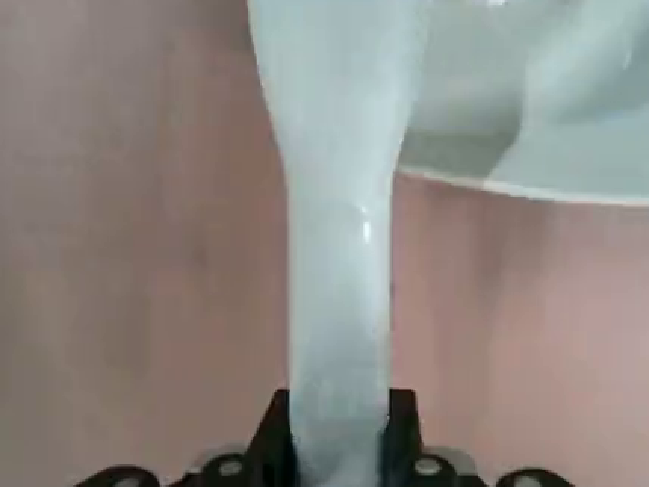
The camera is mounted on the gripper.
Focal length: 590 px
which one is more distant point (47, 37) or the brush at (336, 88)
It's point (47, 37).
What's the z-distance of point (342, 232) from the camera? Answer in cm.
Point (342, 232) sits about 12.7cm away.
camera to point (433, 327) distance pls
Answer in cm.
24.4cm.
